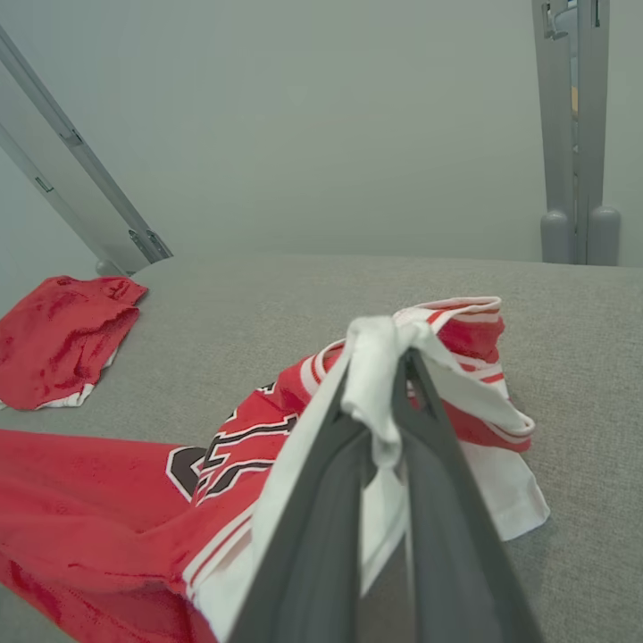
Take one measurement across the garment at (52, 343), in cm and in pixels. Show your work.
Physical span: about 16.5 cm
Edge pixels: (16, 407), (89, 280)
Span in the image = sqrt((89 - 16)^2 + (407 - 280)^2) = 146 px
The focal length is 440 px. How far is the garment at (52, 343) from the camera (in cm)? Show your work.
Distance = focal length * physical span / span in the image = 440 * 16.5 / 146 = 49.7 cm
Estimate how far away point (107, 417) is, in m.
0.41
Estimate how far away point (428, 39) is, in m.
0.55
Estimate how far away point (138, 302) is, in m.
0.57
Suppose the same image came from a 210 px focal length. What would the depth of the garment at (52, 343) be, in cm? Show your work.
Distance = focal length * physical span / span in the image = 210 * 16.5 / 146 = 23.7 cm
